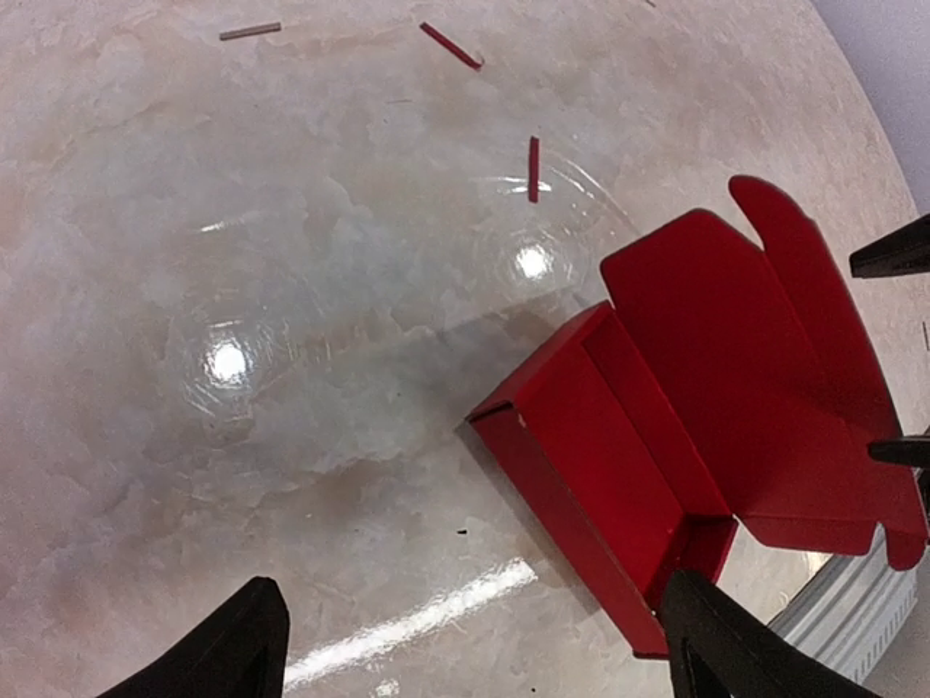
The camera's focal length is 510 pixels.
Q: If the thin red strip @ 427,28 tows the wooden stick @ 256,29 behind it, which way is the pair heading in the image, left or right?
A. right
B. left
A: A. right
Q: Which direction, right or left in the image, do you nudge the thin red strip @ 427,28 to move it nearer the wooden stick @ 256,29?
A. right
B. left
A: B. left
